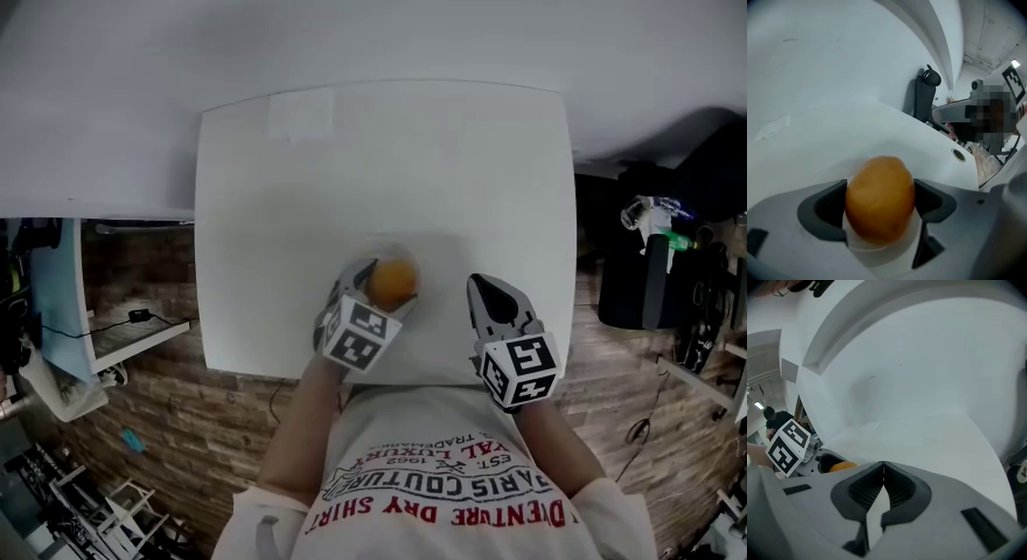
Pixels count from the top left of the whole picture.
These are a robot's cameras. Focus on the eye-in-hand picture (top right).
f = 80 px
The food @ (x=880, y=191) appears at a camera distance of 5.3 cm.
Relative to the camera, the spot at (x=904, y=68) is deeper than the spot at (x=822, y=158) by 35.8 cm.
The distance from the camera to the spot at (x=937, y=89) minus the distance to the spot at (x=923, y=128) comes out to 93.2 cm.
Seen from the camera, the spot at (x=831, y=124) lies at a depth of 21.4 cm.
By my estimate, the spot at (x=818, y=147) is 14.5 cm from the camera.
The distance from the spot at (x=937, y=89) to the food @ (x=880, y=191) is 181.4 cm.
